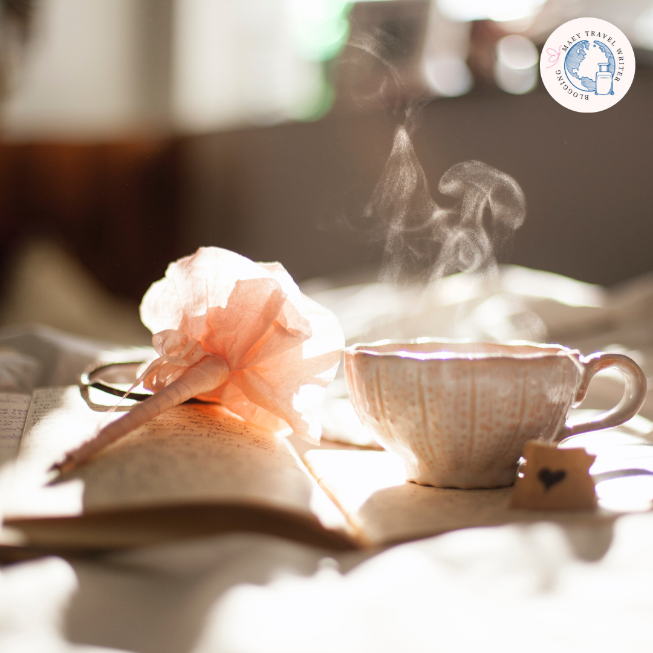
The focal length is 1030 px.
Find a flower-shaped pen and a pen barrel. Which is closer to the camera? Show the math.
Flower-shaped pen: at (230, 347), depth ≈ 45.1 cm
Pen barrel: at (154, 407), depth ≈ 40.5 cm
Depths: 40.5 < 45.1
Closer to the camera: pen barrel
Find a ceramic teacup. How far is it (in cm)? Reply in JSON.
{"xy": [475, 403], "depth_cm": 39.4}
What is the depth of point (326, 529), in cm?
35.5
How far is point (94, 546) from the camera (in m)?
0.35
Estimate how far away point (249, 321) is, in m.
0.44
